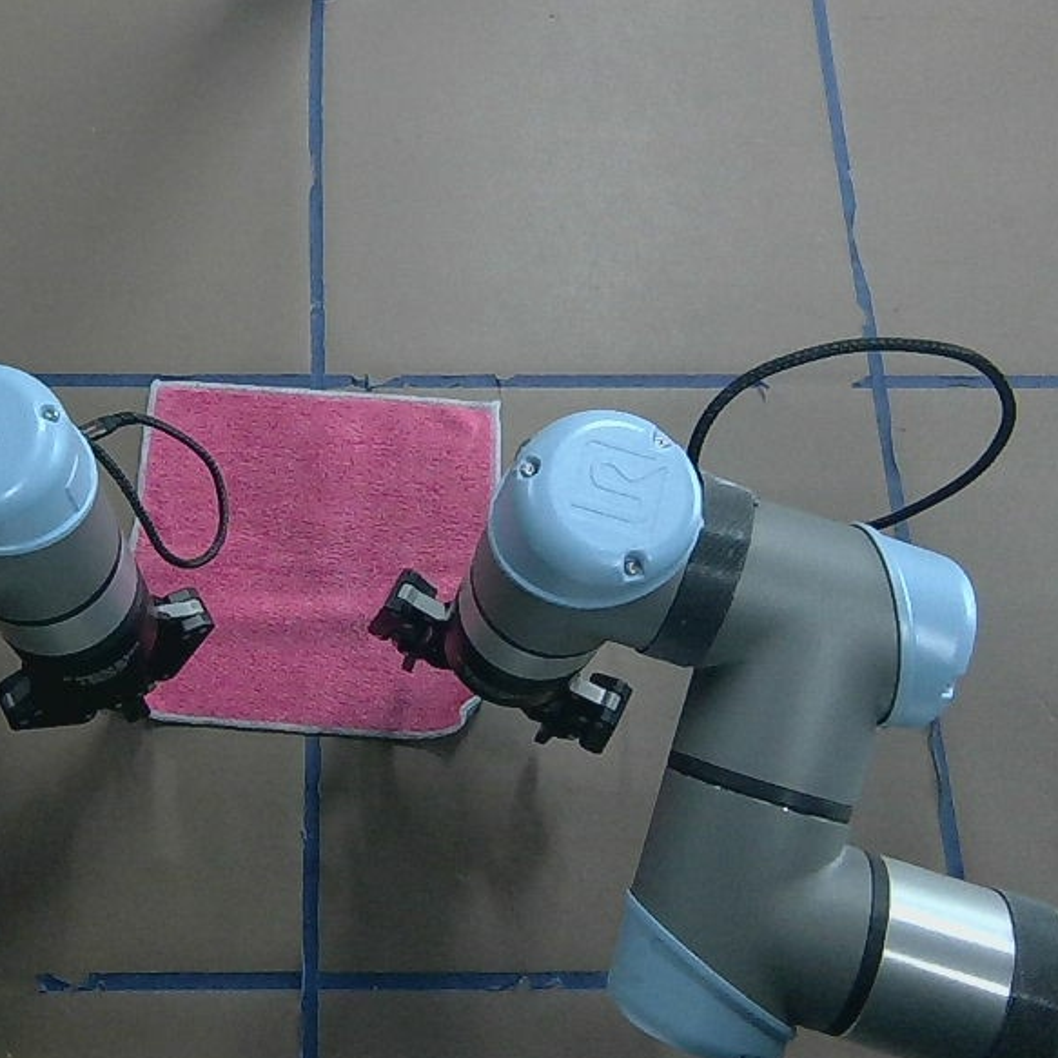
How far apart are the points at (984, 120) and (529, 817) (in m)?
0.653
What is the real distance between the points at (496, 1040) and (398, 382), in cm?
43.5
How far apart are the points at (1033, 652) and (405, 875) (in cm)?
43.6
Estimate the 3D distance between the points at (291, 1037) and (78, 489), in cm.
39.4
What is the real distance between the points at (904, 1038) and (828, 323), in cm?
57.4
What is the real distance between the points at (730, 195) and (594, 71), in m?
0.147
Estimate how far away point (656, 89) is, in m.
0.986
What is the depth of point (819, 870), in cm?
49.6
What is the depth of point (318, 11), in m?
1.012
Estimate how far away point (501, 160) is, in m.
0.970
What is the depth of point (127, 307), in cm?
92.3
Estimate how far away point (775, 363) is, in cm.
89.1
